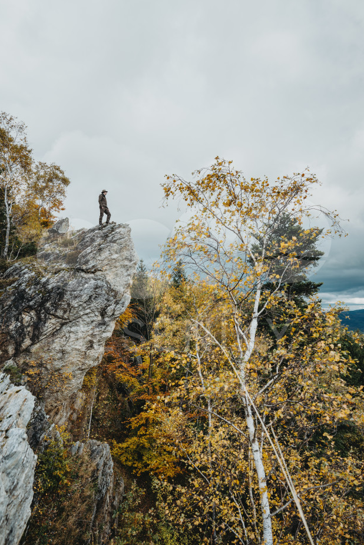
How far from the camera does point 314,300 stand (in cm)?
479

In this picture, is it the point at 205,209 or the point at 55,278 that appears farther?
the point at 55,278

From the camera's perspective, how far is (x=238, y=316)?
5.22m

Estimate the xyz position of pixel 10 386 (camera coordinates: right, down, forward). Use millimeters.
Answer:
(-6994, 4691, 9038)

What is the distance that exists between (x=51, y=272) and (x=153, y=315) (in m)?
8.61

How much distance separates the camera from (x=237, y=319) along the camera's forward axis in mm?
5004

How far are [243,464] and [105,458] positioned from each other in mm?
9618

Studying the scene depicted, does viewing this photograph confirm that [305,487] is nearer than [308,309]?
No

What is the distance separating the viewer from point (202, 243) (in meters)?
5.45

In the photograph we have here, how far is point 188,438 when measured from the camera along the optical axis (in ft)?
33.5

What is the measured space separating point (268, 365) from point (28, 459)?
8410 millimetres

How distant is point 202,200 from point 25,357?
12198 mm

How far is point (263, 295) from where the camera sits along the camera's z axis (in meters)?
5.65

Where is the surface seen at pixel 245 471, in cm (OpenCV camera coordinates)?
(187, 579, 632)

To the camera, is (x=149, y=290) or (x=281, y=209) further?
(x=149, y=290)

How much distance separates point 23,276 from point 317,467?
1814cm

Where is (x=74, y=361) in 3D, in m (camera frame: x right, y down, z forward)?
(-6.12, 5.09, 12.57)

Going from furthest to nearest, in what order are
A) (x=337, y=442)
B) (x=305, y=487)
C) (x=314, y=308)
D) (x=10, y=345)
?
1. (x=337, y=442)
2. (x=10, y=345)
3. (x=305, y=487)
4. (x=314, y=308)

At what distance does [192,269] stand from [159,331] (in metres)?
16.2

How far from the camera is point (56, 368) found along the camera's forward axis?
1205 cm

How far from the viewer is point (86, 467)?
10284 mm

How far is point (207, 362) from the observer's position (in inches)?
289

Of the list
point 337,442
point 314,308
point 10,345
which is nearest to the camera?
point 314,308
